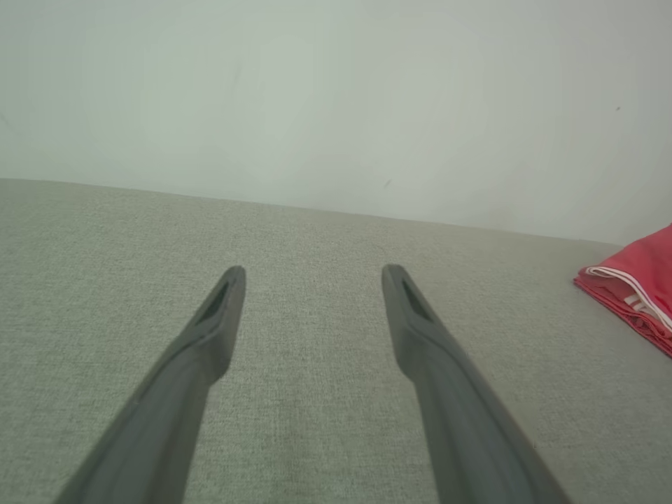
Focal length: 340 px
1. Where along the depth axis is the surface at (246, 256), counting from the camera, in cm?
27.4 centimetres
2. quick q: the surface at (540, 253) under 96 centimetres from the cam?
yes
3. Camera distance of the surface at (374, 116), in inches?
20.7 inches
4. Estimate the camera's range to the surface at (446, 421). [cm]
6.4 centimetres
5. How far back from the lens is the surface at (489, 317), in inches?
10.9 inches
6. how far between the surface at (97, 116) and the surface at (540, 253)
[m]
0.620 metres
